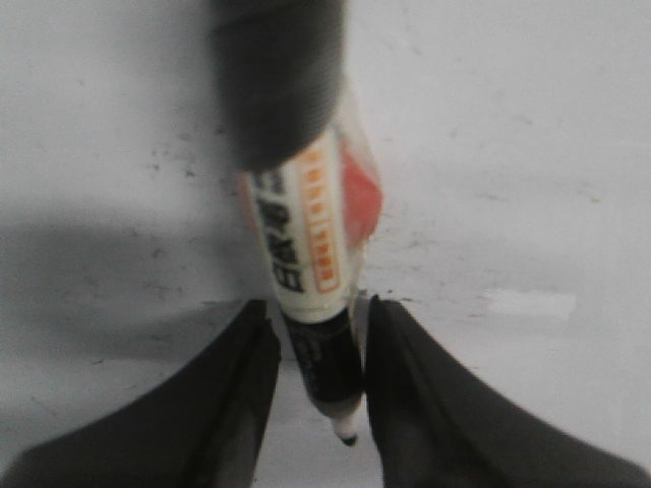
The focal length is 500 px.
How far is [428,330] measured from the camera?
0.134m

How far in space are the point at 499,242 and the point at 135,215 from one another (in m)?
0.087

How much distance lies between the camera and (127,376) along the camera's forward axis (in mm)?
146

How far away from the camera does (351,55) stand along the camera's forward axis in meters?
0.098

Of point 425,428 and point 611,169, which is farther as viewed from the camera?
point 611,169

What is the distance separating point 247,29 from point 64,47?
0.040m

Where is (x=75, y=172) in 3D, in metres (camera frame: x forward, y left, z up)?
(0.113, 0.056, 0.011)

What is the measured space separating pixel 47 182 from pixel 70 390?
2.78 inches

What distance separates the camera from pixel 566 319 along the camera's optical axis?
13.0cm

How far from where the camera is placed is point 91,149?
0.360ft

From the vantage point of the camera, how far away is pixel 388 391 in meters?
0.097

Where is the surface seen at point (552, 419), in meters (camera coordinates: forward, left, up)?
(0.149, -0.067, -0.059)

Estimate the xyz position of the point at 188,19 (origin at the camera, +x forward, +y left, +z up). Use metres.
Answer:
(0.095, 0.026, 0.038)

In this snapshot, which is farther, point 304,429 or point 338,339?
point 304,429

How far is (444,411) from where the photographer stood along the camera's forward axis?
0.236 feet

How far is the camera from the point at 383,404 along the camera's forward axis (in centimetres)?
10.0

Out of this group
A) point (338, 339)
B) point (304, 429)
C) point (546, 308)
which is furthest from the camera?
point (304, 429)

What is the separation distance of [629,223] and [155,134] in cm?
10.8

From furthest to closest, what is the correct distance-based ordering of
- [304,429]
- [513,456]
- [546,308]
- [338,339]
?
[304,429], [546,308], [338,339], [513,456]

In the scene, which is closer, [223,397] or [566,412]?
[223,397]

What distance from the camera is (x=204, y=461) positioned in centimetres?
6.1

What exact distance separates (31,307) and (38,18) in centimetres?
7.6
